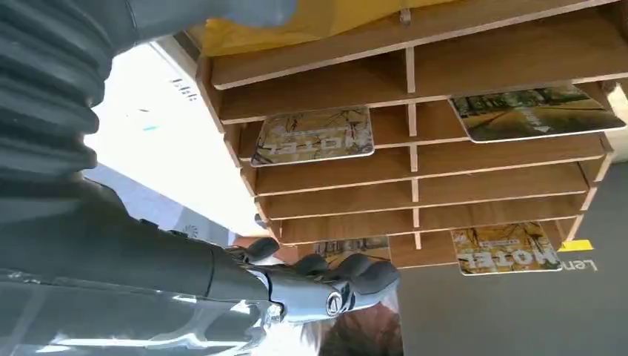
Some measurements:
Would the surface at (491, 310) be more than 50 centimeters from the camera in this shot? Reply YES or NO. NO
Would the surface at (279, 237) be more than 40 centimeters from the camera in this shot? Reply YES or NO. NO
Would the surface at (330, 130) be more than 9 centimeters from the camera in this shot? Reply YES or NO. YES
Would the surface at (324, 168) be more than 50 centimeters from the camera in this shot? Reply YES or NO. NO
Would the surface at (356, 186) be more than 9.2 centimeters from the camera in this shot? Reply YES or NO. YES
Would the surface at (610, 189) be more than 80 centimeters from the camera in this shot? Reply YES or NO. NO
